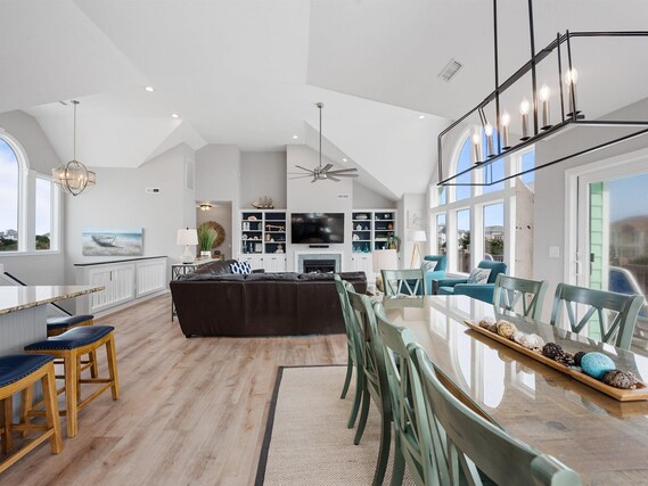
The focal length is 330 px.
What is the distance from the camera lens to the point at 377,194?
9600mm

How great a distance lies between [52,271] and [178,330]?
4397 mm

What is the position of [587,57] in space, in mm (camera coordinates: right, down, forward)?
(1979, -1399, 2606)

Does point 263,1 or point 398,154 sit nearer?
point 263,1

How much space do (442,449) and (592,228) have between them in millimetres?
3676

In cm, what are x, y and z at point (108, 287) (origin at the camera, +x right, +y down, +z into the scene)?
(-367, 76, 552)

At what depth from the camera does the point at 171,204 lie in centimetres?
769

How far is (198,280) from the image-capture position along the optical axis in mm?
4157

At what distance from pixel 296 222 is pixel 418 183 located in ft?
10.6

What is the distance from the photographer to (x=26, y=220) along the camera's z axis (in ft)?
20.3

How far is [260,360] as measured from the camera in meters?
3.49

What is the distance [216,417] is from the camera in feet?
7.74

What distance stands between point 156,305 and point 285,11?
5342mm

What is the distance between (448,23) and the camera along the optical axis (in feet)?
9.21

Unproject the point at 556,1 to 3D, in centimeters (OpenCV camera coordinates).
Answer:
(153, -160, 228)

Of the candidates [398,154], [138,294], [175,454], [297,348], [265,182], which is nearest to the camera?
[175,454]

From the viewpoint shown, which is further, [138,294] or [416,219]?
[416,219]

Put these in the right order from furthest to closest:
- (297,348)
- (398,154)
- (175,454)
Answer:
1. (398,154)
2. (297,348)
3. (175,454)

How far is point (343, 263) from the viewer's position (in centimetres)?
911

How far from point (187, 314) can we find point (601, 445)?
4.13 metres

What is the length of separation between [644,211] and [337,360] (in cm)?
307

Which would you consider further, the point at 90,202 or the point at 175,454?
the point at 90,202

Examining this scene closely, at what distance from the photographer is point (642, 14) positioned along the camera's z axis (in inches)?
85.9
